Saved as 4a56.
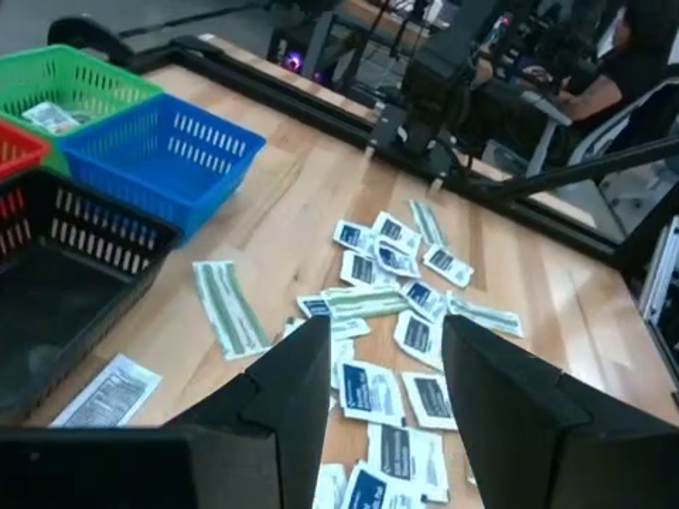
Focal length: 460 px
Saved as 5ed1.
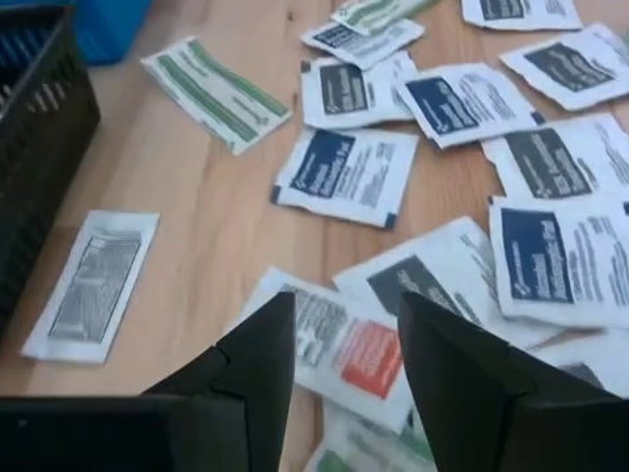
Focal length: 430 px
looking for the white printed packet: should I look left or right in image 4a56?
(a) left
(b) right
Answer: b
